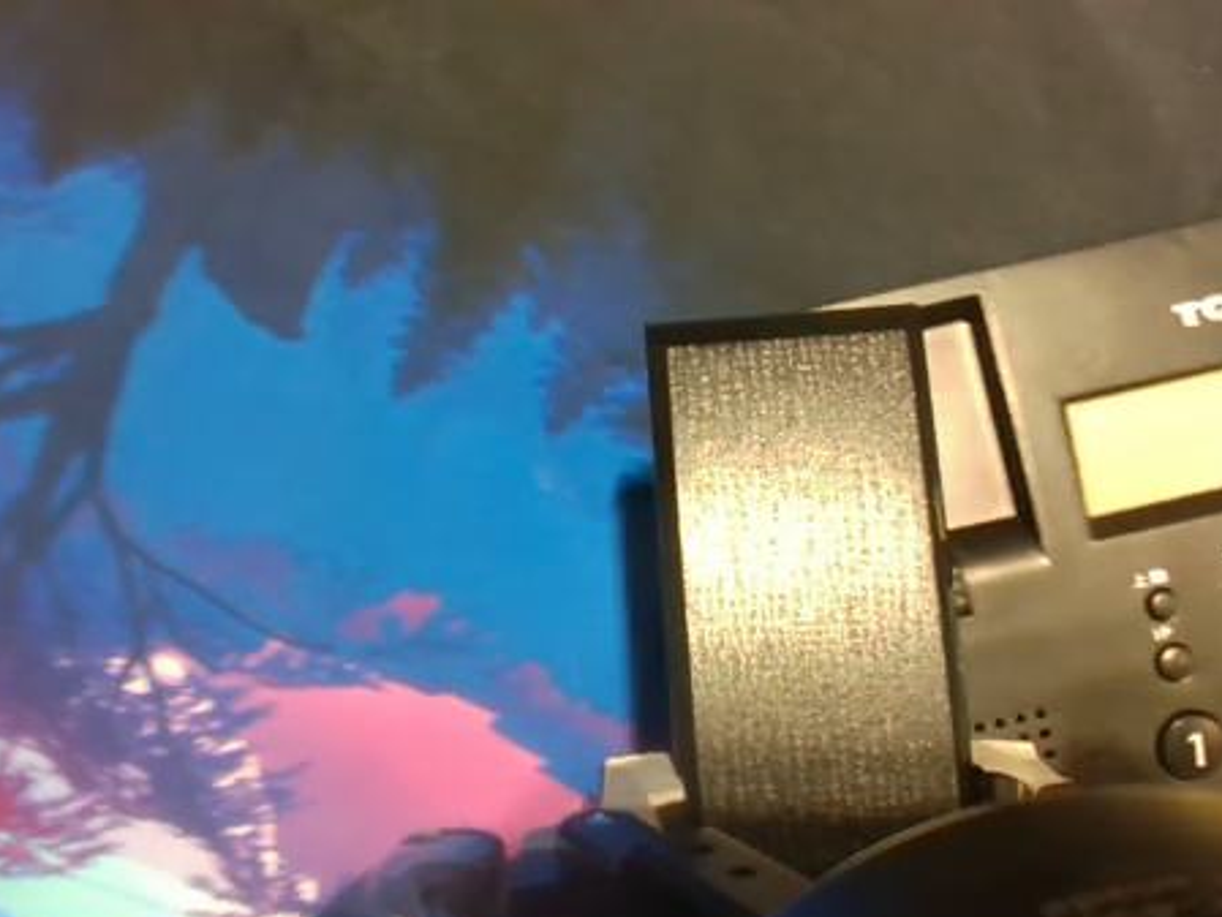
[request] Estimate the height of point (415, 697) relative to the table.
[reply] 0 millimeters
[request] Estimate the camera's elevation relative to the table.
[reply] 293 millimeters
